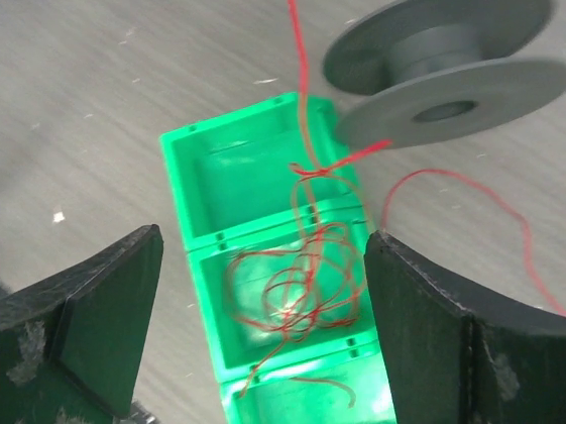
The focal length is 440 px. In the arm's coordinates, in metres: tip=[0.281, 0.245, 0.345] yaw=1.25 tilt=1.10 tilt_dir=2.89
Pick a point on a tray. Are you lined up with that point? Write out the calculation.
Tray: at (185, 172)
Where the gripper would land if lowered vertically: (303, 270)
Error right in the image ≈ -0.118 m
Error up in the image ≈ 0.100 m
Image right, in the arm's axes = (cos(yaw), sin(yaw)) = (cos(1.25), sin(1.25)) = (0.315, 0.949)
Image up, in the arm's axes = (-sin(yaw), cos(yaw)) = (-0.949, 0.315)
Move = error right × image right + error up × image up = -0.118 × (0.315, 0.949) + 0.100 × (-0.949, 0.315) = (-0.132, -0.080) m
Target = tip + move = (0.281, 0.245) + (-0.132, -0.080) = (0.149, 0.165) m
Distance to move = √((-0.132)² + (-0.080)²) = 0.154 m
Lined up (within 0.02 m)? 0.154 ≥ 0.02, so no
